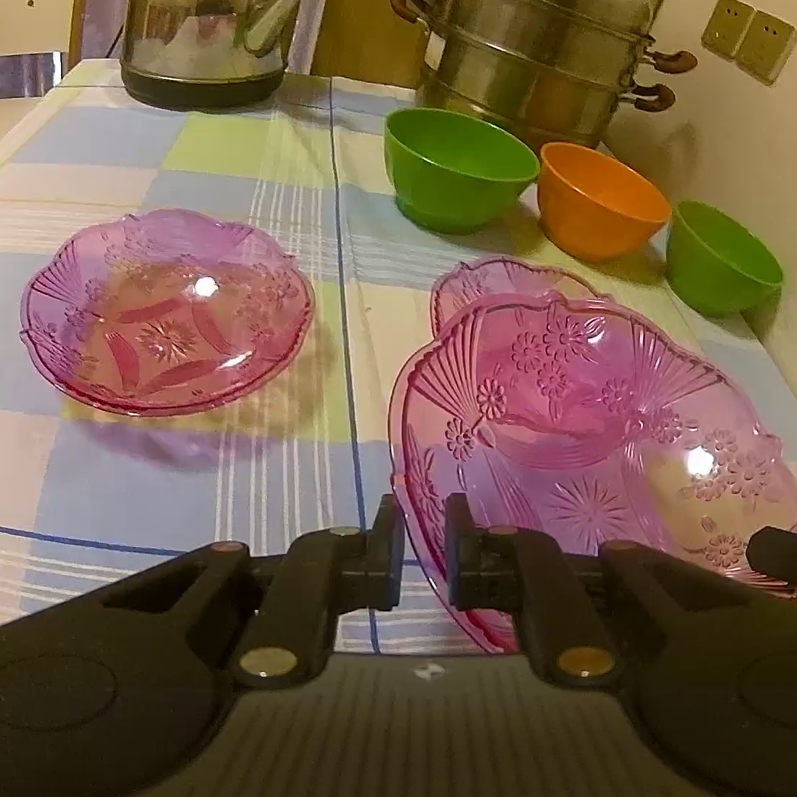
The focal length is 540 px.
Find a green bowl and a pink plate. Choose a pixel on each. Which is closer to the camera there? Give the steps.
Green bowl: at (459, 178), depth ≈ 41.7 cm
Pink plate: at (165, 313), depth ≈ 32.9 cm
Depths: 32.9 < 41.7
Closer: pink plate
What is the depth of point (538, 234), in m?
0.534
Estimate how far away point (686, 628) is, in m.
0.062
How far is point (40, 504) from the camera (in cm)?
21.9
